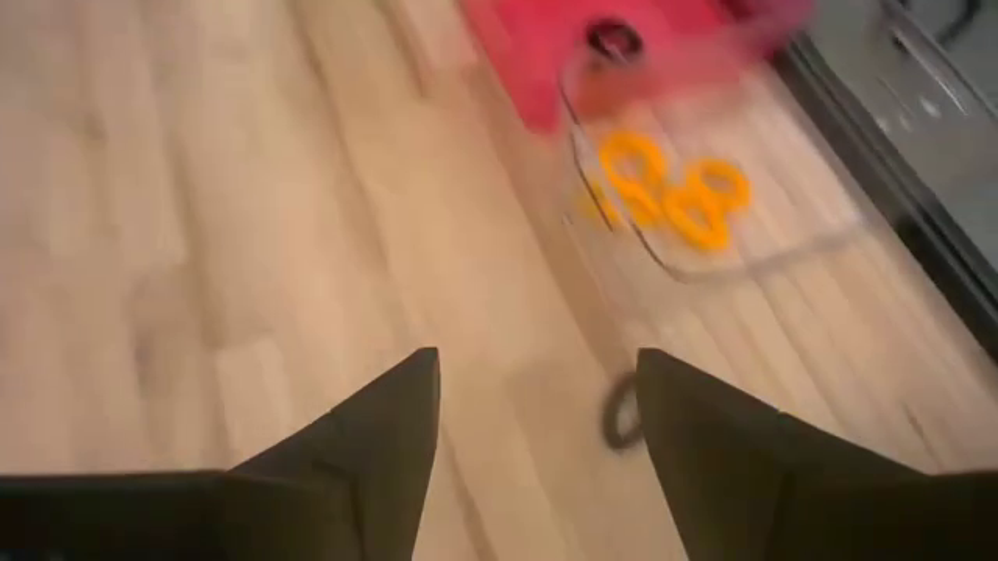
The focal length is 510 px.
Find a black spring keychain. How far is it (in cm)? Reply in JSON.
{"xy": [622, 419], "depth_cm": 34.2}
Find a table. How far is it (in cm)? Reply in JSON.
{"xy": [234, 234], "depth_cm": 38.1}
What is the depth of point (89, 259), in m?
0.37
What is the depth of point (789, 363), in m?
0.36
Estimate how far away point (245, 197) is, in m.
0.39
